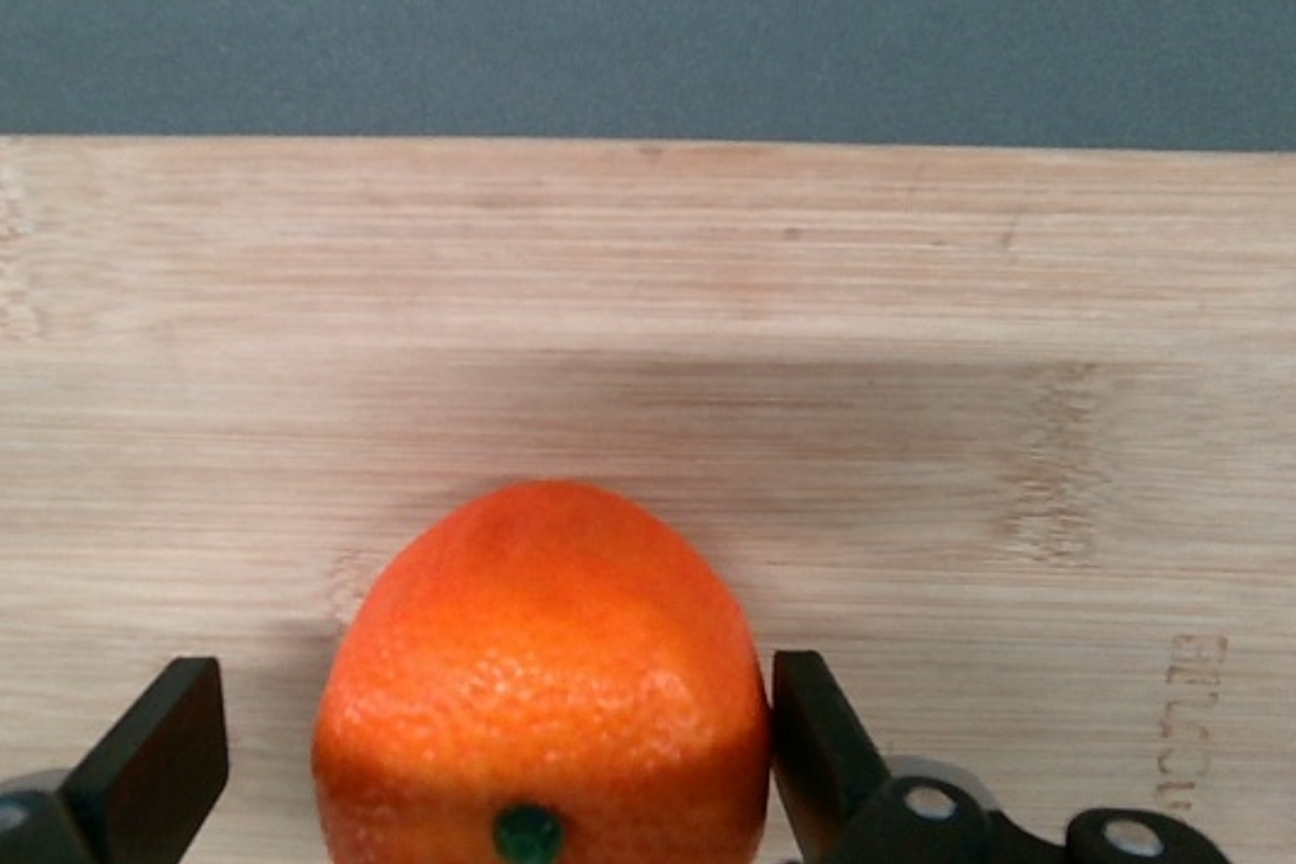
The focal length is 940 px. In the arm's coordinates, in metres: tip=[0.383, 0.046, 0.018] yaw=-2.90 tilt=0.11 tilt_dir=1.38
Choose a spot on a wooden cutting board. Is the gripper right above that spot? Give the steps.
Wooden cutting board: at (124, 399)
Going straight down, the gripper lands at: (501, 715)
Gap right in the picture ≈ -0.067 m
Gap up in the picture ≈ 0.056 m
Picture right, in the arm's axes = (cos(yaw), sin(yaw)) = (cos(-2.90), sin(-2.90)) = (-0.971, -0.239)
Picture up, in the arm's axes = (-sin(yaw), cos(yaw)) = (0.239, -0.971)
Move = gap right * picture right + gap up * picture up = -0.067 * (-0.971, -0.239) + 0.056 * (0.239, -0.971) = (0.078, -0.038) m
New position = tip + move = (0.383, 0.046) + (0.078, -0.038) = (0.461, 0.008) m
Length of the move = sqrt(0.078^2 + (-0.038)^2) = 0.087 m
Lined up (within 0.02 m)? 0.087 >= 0.02, so no
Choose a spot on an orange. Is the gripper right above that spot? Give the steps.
Orange: at (540, 751)
Going straight down, the gripper lands at: (501, 715)
Gap right in the picture ≈ 0.010 m
Gap up in the picture ≈ 0.022 m (as if seen from straight overhead; perspective puts the point's pixel below the landing spot)
Picture right, in the arm's axes = (cos(yaw), sin(yaw)) = (cos(-2.90), sin(-2.90)) = (-0.971, -0.239)
Picture up, in the arm's axes = (-sin(yaw), cos(yaw)) = (0.239, -0.971)
Move = gap right * picture right + gap up * picture up = 0.010 * (-0.971, -0.239) + 0.022 * (0.239, -0.971) = (-0.004, -0.024) m
New position = tip + move = (0.383, 0.046) + (-0.004, -0.024) = (0.379, 0.022) m
Length of the move = sqrt((-0.004)^2 + (-0.024)^2) = 0.024 m
Lined up (within 0.02 m)? 0.024 >= 0.02, so no
